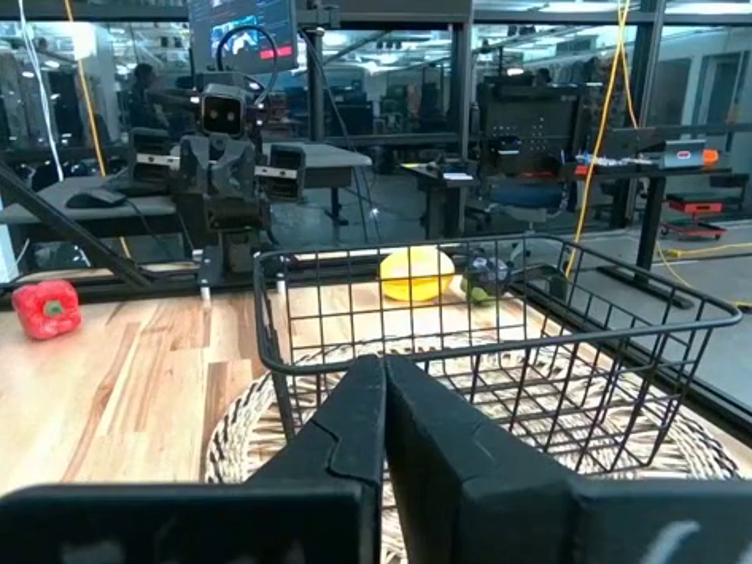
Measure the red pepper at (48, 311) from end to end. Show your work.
Actual span ≈ 6.5 cm
Endpoints: (39, 283), (56, 335)
Span in the image = √((56 − 39)² + (335 − 283)²) = 55 px
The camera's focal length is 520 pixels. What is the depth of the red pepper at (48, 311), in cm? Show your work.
Depth = focal length × actual span ÷ span in the image = 520 × 6.5 ÷ 55 = 61.5 cm
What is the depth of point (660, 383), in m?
0.468
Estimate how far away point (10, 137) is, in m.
3.453
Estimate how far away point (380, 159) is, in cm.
373.0
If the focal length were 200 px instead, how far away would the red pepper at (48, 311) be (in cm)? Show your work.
Depth = focal length × actual span ÷ span in the image = 200 × 6.5 ÷ 55 = 23.6 cm
